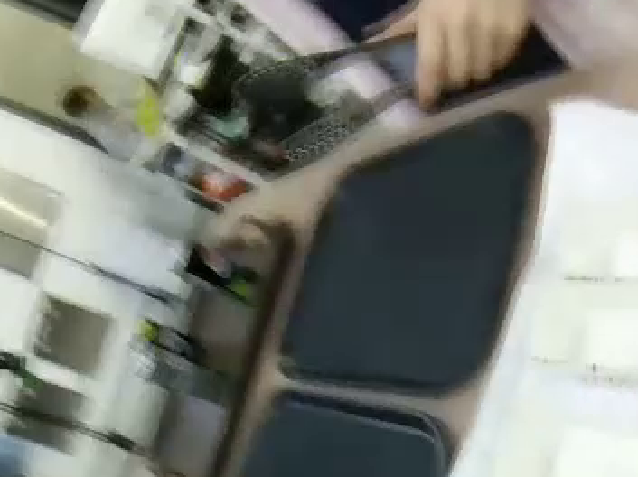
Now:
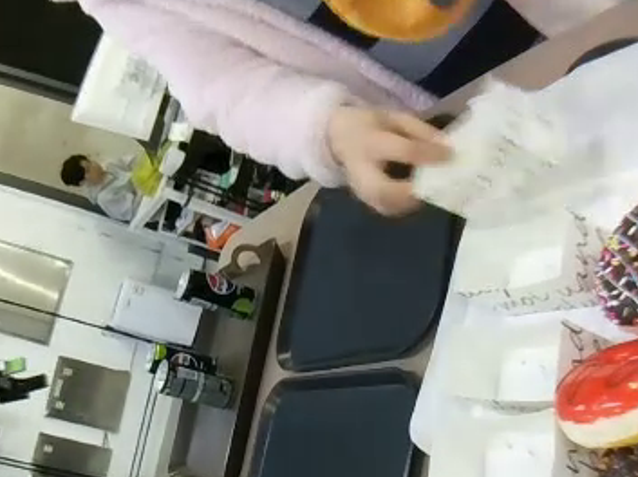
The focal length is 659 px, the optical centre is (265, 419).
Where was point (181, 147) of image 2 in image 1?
[189, 90]
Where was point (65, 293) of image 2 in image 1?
[54, 226]
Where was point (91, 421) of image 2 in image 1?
[71, 364]
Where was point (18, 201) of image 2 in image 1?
[17, 129]
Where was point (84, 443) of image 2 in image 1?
[63, 387]
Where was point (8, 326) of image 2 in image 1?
out of view
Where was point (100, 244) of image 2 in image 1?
[96, 180]
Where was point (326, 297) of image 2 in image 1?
[343, 301]
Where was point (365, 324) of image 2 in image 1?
[389, 346]
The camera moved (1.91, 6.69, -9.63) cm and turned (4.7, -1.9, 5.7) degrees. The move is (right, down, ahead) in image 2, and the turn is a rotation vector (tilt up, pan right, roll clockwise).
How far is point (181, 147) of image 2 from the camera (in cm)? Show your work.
In image 1: (189, 90)
Lens distortion: too large to triangulate
Estimated depth: about 258.0 cm
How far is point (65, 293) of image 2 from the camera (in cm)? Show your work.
In image 1: (54, 226)
Lens distortion: too large to triangulate
Estimated depth: about 401.0 cm
